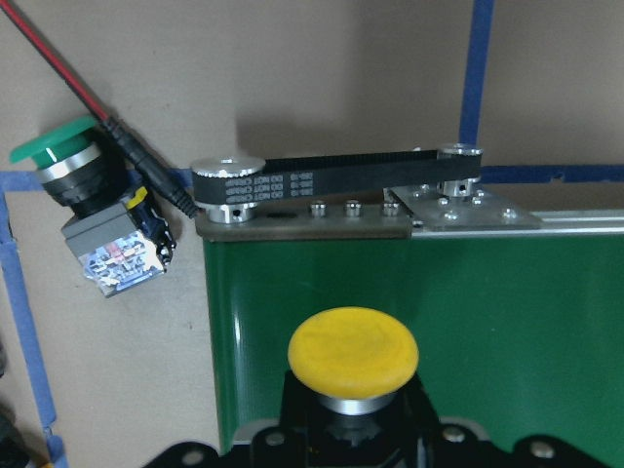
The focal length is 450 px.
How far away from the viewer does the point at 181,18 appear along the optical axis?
8.01 inches

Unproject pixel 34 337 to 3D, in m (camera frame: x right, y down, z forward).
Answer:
(-0.157, 0.057, 0.253)

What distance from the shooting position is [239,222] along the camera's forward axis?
0.552 feet

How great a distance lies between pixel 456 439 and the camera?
0.362 ft

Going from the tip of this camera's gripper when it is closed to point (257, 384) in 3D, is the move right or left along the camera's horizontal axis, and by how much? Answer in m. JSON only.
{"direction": "left", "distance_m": 0.036}

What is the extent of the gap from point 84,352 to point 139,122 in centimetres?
13.7

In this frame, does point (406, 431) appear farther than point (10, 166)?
No

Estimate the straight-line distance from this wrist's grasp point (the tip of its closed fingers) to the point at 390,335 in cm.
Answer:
3.3

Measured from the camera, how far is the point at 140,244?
0.687 ft

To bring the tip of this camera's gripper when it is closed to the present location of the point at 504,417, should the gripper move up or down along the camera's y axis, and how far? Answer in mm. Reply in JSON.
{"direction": "down", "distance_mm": 26}

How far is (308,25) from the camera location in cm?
21.0

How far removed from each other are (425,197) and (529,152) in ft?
0.270

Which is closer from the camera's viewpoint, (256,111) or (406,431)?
(406,431)

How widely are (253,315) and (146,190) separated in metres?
0.089

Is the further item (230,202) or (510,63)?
(510,63)

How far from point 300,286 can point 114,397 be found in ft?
0.551

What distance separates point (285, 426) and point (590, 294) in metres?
0.146

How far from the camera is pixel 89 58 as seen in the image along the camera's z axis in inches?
8.12

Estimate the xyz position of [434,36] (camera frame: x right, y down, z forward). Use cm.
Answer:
(5.7, -9.6, 21.6)

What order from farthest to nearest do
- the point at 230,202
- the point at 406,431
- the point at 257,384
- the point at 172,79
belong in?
1. the point at 172,79
2. the point at 257,384
3. the point at 230,202
4. the point at 406,431

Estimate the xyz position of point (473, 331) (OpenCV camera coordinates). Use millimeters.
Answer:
(67, 41, 192)

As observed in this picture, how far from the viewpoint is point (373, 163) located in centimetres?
18.1

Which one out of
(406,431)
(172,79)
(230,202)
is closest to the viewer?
(406,431)

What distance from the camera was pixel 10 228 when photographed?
0.231m

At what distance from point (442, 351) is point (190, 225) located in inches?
5.49

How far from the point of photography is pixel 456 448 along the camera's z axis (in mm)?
107

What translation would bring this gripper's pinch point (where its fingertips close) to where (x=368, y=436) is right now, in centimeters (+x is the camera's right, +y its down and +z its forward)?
(0.3, 0.0, -3.0)
